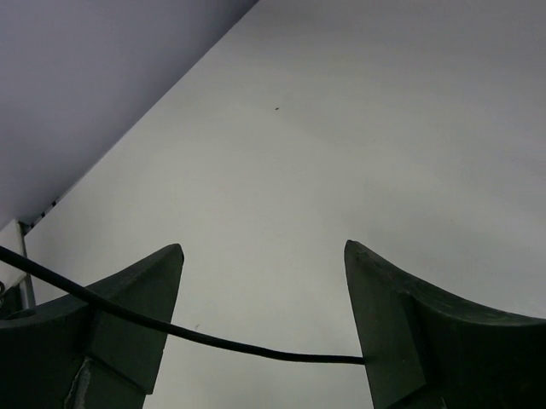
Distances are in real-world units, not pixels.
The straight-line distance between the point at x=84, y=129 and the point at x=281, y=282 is 545 mm.
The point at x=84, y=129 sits 649 mm from the camera.
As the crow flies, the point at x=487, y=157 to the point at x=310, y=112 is 208 mm.
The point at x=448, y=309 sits 74 mm from the camera.
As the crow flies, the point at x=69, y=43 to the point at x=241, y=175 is 419 mm.
